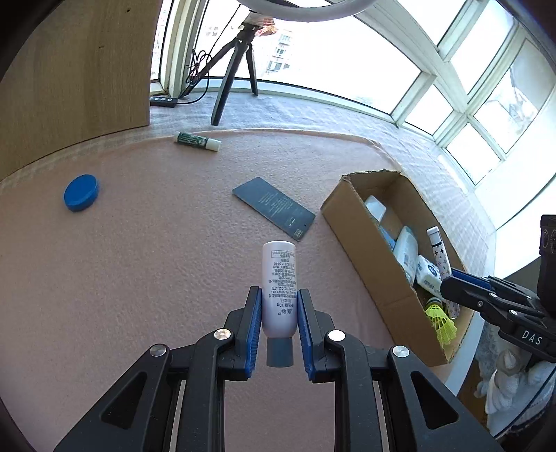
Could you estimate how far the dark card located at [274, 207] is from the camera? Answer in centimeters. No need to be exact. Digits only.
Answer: 26
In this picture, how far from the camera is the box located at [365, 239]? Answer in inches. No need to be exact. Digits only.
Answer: 9
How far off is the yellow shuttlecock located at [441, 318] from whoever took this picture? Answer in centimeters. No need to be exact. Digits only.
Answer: 18
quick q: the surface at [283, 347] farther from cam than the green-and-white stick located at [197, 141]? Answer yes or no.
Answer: no
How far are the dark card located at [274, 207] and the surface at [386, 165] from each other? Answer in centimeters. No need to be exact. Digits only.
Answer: 36
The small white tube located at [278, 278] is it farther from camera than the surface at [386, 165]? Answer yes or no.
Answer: no
